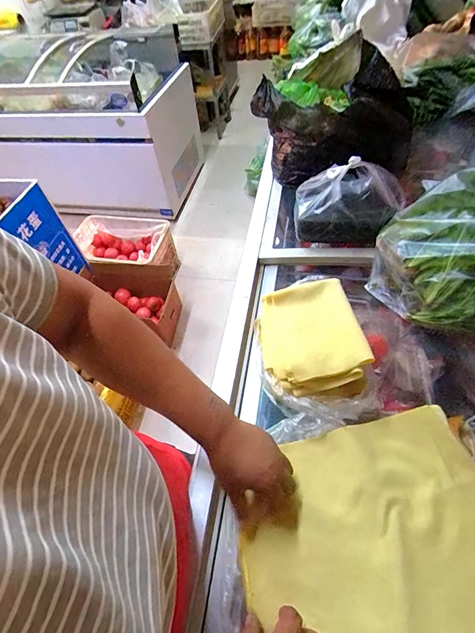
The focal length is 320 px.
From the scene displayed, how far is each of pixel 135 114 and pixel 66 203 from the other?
111.7cm

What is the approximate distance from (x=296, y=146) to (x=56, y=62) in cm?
221.8

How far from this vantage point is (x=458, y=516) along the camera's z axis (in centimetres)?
41.7

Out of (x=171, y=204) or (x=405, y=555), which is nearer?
(x=405, y=555)

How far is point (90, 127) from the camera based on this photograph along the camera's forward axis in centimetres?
194.0

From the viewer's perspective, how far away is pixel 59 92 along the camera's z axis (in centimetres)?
189.6

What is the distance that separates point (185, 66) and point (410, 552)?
9.517 feet

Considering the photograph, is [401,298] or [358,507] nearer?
[358,507]

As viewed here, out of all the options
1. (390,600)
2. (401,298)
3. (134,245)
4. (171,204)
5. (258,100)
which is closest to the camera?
(390,600)

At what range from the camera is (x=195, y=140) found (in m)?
2.600

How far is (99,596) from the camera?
0.207 metres

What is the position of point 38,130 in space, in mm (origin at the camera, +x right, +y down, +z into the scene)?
(-1276, -1197, 2033)

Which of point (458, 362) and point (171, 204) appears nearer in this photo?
point (458, 362)

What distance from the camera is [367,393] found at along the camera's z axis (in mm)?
506

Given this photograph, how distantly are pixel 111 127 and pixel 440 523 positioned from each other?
7.455ft

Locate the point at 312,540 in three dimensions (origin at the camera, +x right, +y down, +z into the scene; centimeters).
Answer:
(10.1, 30.3, 42.7)

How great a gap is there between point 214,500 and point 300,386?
21.5cm

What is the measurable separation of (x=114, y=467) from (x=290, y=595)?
0.306 meters

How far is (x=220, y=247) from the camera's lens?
89.94 inches

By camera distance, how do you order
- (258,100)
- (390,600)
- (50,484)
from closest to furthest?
(50,484) < (390,600) < (258,100)

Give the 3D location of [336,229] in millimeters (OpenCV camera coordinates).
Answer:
(221, -194, 704)

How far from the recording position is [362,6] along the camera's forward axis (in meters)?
1.572

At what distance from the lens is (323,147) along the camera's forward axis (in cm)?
80.7
